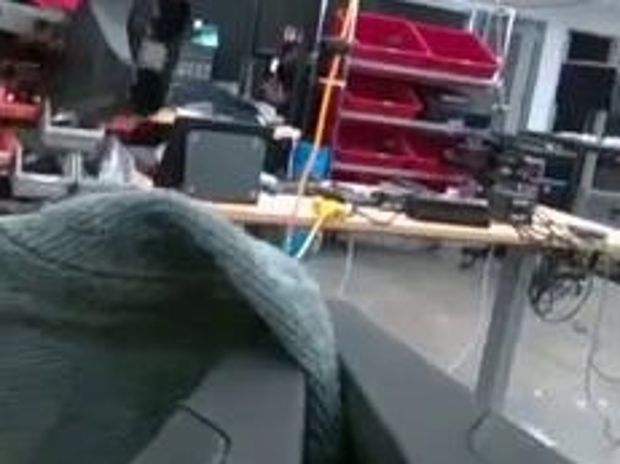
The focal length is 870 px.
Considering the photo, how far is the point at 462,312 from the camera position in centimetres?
423.3

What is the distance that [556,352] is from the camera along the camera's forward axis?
4.015 metres

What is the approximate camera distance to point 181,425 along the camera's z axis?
7.2cm

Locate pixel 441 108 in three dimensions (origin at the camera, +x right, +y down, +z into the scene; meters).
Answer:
(0.780, -0.757, 5.358)

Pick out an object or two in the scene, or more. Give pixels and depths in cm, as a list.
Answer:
- cap (25, 368): 10.8 cm

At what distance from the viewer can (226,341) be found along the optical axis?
0.340 feet

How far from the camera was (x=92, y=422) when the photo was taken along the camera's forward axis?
107mm

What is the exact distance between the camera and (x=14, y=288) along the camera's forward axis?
110mm

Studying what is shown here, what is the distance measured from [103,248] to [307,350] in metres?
0.034

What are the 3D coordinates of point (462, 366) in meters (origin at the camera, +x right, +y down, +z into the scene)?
(0.585, 0.522, 3.519)

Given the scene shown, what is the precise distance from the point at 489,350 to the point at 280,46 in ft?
8.350

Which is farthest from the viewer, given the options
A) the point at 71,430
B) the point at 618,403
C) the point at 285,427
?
the point at 618,403

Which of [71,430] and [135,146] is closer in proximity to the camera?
[71,430]

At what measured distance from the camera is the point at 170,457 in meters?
0.066

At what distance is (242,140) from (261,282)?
7.569 feet

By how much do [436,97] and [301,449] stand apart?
5.404m

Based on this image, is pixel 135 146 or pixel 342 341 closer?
pixel 342 341

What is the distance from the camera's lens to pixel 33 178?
6.878 ft
